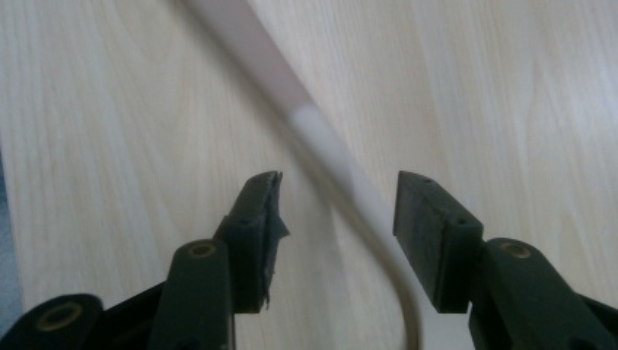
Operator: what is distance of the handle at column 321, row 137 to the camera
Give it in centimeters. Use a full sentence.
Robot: The z-distance from the camera to the handle at column 321, row 137 is 15.0 cm.
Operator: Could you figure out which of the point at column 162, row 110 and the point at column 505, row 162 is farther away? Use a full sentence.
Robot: Looking at the point at column 162, row 110 and the point at column 505, row 162, the one further back is the point at column 505, row 162.
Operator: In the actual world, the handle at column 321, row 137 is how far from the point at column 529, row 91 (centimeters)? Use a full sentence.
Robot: The distance separating the handle at column 321, row 137 and the point at column 529, row 91 is roughly 12.5 cm.
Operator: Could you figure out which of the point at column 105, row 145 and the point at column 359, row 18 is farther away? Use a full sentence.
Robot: Measured from the camera, the farther of the point at column 105, row 145 and the point at column 359, row 18 is the point at column 359, row 18.
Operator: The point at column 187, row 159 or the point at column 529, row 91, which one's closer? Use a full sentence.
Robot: Between the point at column 529, row 91 and the point at column 187, row 159, the lens is nearest to the point at column 187, row 159.
